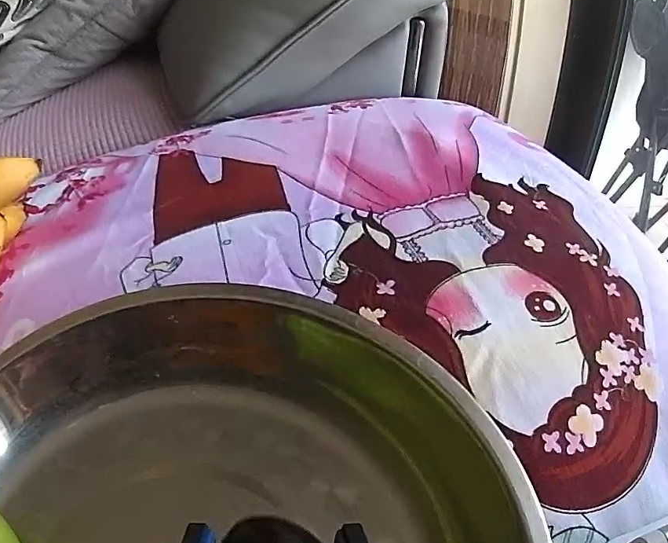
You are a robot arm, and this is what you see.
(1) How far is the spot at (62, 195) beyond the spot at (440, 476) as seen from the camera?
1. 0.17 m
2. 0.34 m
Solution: 1
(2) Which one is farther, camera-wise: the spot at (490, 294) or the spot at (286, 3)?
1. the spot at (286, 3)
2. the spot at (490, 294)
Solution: 1
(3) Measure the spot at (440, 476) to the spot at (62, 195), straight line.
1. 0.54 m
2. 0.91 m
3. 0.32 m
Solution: 3
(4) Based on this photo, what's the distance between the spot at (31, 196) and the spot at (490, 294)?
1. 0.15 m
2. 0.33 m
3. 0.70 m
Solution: 2
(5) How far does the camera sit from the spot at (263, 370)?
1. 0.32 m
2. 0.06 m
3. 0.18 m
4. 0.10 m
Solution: 3
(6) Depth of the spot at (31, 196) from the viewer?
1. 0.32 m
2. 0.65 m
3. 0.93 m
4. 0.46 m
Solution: 1
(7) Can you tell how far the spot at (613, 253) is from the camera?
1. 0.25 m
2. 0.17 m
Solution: 1
